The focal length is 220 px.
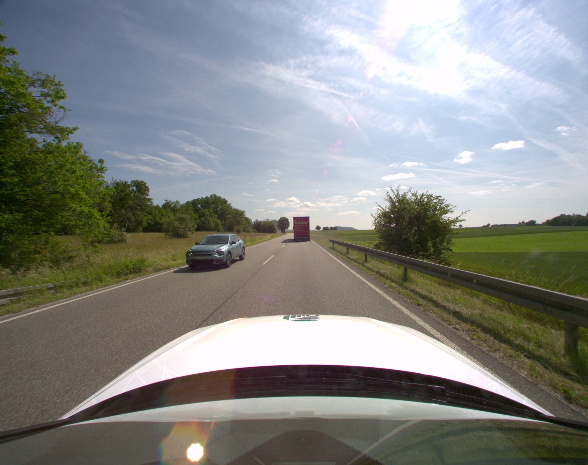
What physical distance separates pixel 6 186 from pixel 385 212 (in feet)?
62.3

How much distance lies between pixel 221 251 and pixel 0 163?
8.93m

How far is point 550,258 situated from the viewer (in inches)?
876

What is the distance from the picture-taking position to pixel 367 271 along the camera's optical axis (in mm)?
8196

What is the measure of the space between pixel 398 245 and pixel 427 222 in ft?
7.55

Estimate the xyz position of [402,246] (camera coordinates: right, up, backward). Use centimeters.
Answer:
(696, -99, -1466)

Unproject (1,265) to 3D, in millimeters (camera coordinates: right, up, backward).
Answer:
(-11356, -1278, -8433)

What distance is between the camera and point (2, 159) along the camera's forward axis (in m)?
8.48

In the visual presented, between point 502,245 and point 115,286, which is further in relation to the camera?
point 502,245

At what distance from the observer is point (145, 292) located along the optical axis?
5942 millimetres

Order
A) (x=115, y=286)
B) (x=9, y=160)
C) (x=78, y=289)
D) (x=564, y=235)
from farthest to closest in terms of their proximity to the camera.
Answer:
(x=564, y=235) > (x=9, y=160) > (x=115, y=286) > (x=78, y=289)

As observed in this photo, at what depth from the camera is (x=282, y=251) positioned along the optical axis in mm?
18254

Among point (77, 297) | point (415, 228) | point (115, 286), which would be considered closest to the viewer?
point (77, 297)

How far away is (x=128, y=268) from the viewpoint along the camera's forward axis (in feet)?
26.5

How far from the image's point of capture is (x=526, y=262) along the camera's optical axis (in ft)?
67.4

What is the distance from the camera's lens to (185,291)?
5.90 meters

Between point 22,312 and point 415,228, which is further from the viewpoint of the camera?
point 415,228

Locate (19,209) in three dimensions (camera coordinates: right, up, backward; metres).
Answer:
(-12.73, 0.99, -10.05)

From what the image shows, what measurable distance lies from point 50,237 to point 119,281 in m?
10.2

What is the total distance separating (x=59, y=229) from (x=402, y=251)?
20.1 metres

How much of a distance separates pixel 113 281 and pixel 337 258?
9.73m

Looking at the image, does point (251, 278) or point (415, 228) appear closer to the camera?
point (251, 278)

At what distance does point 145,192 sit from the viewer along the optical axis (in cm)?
6846
